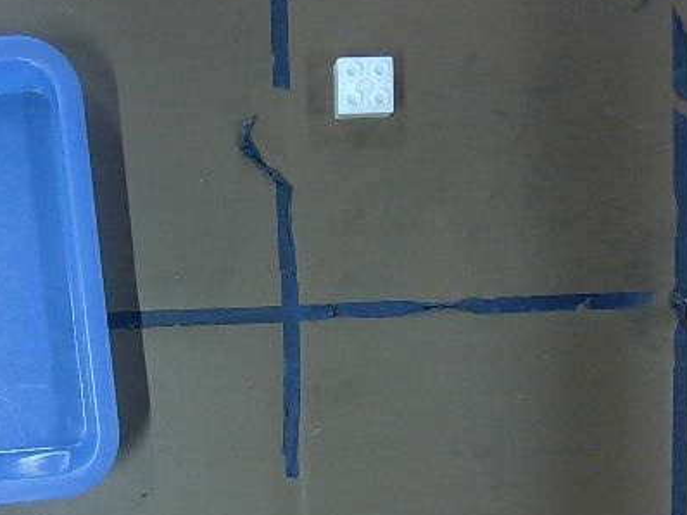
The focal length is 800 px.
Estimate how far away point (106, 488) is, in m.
0.496
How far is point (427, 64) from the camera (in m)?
0.475
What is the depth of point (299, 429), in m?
0.493
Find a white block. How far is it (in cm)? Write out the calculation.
Location: (363, 76)
Edge pixels: (363, 57), (365, 117)
Size in pixels = √((365 - 363)² + (117 - 57)²) = 60 px
True size ≈ 3.4 cm
Depth = focal length · true size / size in pixels = 800 · 3.4 / 60 = 45.3 cm
